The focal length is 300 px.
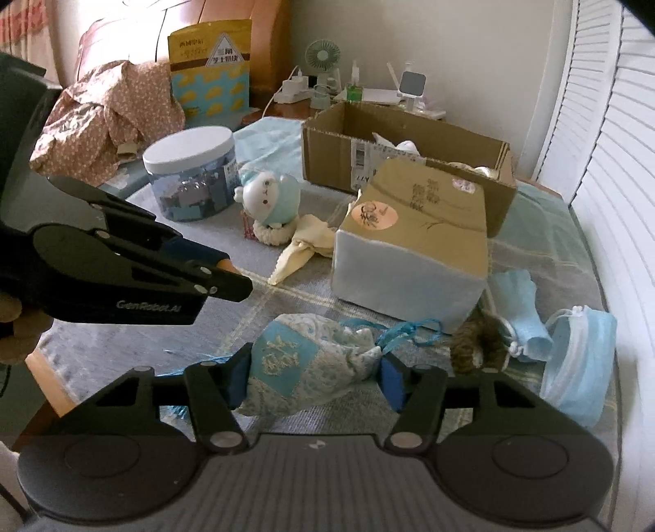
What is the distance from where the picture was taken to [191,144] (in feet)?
0.871

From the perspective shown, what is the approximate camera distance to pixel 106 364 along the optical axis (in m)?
0.174

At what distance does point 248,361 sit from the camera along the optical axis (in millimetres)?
117

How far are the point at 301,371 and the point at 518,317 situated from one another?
14.5 centimetres

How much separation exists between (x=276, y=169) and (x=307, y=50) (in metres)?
0.578

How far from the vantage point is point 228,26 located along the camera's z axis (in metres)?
0.615

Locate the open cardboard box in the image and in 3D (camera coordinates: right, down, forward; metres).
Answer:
(328,160), at (0.011, -0.125, 0.302)

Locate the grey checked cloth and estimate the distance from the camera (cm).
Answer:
[135, 348], 18.5 cm

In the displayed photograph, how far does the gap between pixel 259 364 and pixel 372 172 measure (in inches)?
9.27

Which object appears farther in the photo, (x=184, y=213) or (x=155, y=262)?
(x=184, y=213)

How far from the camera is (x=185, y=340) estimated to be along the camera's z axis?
192mm

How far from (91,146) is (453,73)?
1.044m

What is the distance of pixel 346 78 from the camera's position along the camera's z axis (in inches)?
34.21

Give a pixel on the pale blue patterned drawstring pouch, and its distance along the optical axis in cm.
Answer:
(305, 362), 11.8 cm

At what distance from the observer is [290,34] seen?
0.823 m

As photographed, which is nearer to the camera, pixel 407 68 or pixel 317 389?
pixel 317 389

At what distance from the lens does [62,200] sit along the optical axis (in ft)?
0.387

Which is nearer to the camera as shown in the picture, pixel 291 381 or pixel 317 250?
pixel 291 381

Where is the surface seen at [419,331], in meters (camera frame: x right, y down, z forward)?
(0.069, 0.035, 0.197)

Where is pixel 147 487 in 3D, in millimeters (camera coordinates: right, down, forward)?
(-30, 36, 38)
